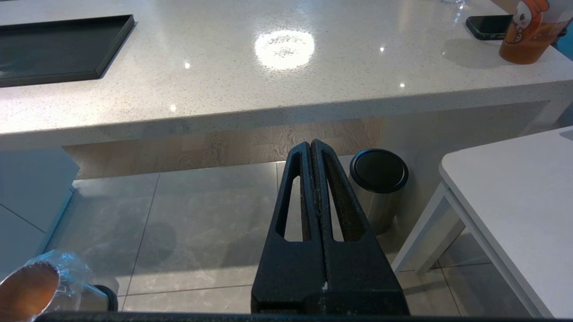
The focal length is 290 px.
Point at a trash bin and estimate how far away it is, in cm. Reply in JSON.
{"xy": [378, 169], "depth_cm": 99.9}
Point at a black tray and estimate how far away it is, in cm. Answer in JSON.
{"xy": [54, 52], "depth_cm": 57.9}
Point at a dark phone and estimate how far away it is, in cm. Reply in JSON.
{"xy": [486, 26], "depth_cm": 53.3}
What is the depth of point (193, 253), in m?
1.144
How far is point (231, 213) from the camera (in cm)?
125.0
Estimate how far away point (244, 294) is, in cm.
103.4
